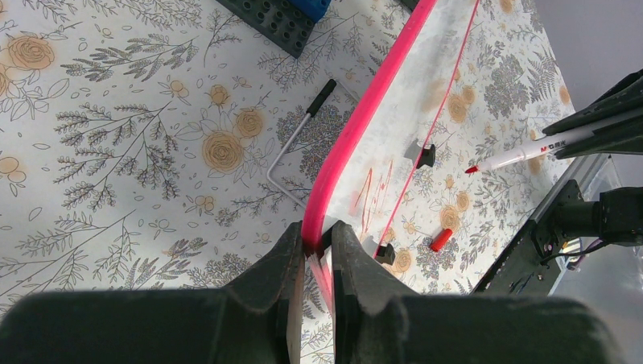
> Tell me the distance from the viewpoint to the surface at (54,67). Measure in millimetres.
Close to 273 millimetres.
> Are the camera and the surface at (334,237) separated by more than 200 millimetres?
no
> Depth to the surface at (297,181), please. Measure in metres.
Around 0.370 metres.
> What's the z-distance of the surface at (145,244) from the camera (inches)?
The surface at (145,244) sits about 11.4 inches away.
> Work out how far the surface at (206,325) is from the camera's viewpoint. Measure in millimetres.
33 millimetres.
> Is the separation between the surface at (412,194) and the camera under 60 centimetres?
yes
